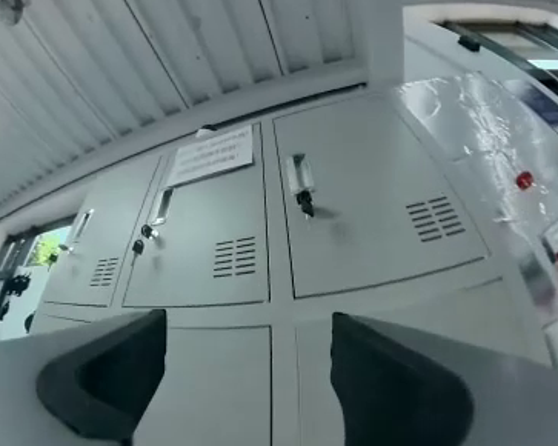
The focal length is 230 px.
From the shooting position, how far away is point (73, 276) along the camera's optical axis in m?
0.407

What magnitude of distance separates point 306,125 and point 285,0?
1.183 meters

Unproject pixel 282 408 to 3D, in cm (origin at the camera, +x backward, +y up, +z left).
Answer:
(-22.8, -20.7, -1.0)

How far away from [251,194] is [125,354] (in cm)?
36.6

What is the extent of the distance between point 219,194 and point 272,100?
1.190 meters

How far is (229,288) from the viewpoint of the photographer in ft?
1.066

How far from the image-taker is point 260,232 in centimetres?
36.5

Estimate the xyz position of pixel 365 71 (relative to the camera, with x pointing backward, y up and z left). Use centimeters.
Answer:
(-125.4, 92.0, -56.4)

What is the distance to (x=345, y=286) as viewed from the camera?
29.1 cm

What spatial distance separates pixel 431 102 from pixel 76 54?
2003mm

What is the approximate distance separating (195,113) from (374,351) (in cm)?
170.7

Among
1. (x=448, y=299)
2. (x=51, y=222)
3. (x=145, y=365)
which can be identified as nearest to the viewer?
(x=145, y=365)

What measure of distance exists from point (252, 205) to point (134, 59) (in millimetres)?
1551

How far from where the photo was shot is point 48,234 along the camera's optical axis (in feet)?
6.515

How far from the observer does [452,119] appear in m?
0.476

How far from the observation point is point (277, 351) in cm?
26.6

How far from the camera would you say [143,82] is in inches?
49.96

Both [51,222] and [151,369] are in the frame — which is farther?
[51,222]

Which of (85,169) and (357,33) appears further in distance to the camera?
(85,169)

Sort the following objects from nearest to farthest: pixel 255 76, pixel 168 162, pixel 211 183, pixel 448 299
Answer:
pixel 448 299 < pixel 211 183 < pixel 168 162 < pixel 255 76

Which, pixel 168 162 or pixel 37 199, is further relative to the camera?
pixel 37 199

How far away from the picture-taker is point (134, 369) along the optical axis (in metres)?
0.063

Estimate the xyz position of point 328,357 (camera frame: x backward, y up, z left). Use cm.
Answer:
(-25.0, -15.2, -5.8)
